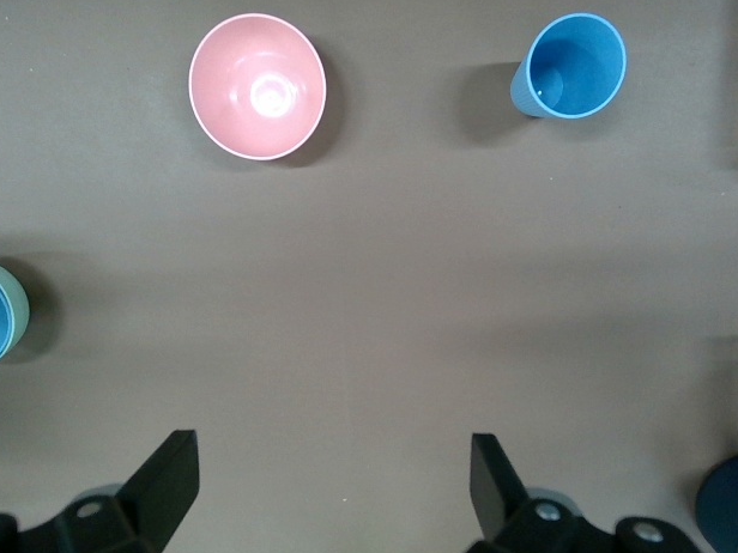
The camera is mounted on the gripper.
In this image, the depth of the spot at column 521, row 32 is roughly 481 millimetres.
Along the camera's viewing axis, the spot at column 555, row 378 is 559 millimetres out.
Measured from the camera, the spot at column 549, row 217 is 520 millimetres away.
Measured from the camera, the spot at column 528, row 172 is 511 millimetres away.
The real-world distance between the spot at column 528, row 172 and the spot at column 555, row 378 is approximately 248 millimetres.
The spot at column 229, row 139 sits 478 millimetres from the camera.
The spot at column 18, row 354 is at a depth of 585 millimetres.
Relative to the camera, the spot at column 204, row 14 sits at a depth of 492 millimetres.
